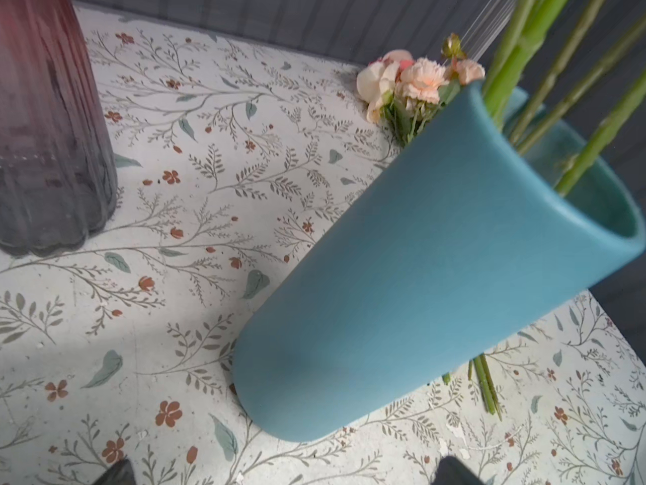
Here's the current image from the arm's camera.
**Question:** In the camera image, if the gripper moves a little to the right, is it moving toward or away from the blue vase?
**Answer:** Toward

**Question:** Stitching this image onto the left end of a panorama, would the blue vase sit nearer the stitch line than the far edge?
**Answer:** Yes

